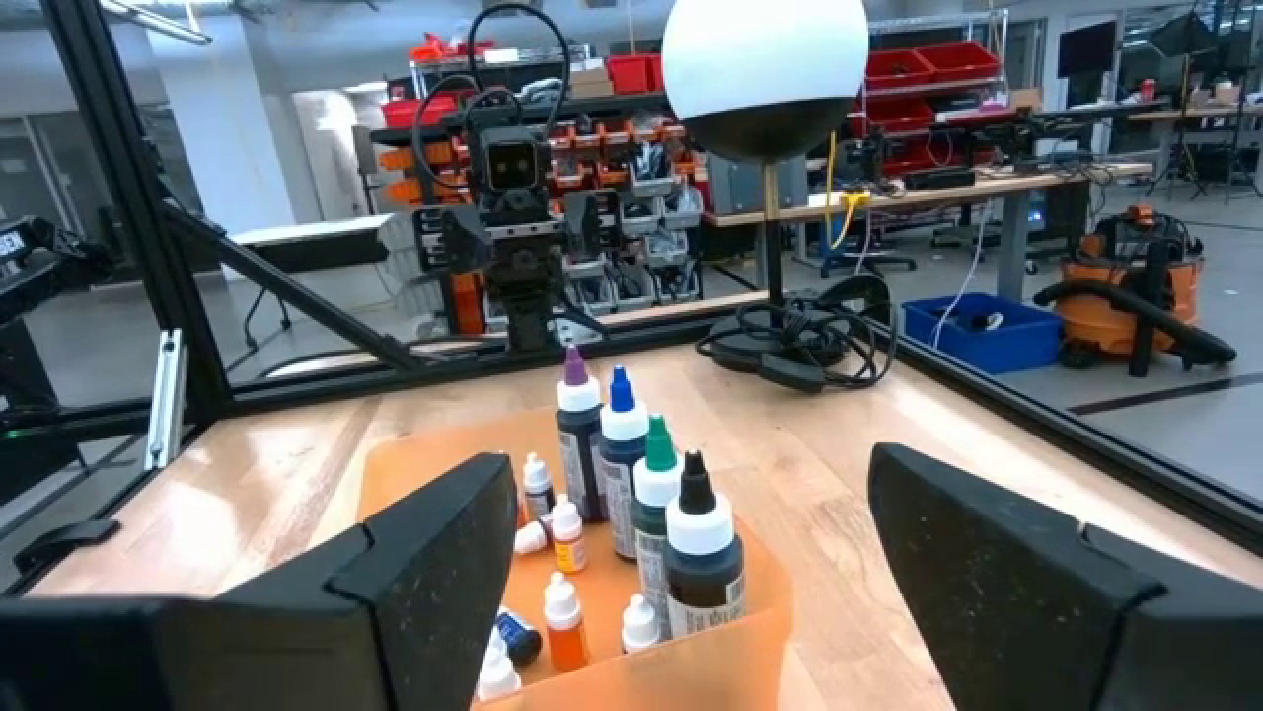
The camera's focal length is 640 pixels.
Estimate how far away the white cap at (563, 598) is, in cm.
28.6
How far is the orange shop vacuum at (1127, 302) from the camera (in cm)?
249.3
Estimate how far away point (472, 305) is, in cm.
267.2
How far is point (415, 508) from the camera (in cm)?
8.0
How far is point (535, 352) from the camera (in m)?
0.745
